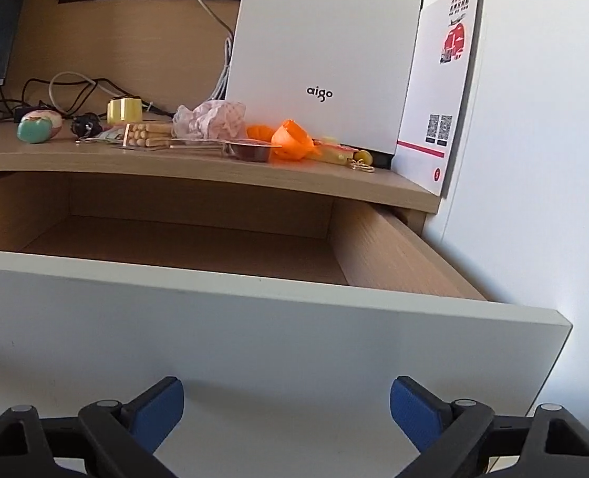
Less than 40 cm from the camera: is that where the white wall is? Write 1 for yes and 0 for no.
1
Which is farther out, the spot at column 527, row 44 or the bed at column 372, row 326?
Bed not visible
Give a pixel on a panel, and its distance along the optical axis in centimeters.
column 230, row 333, 12.0 cm
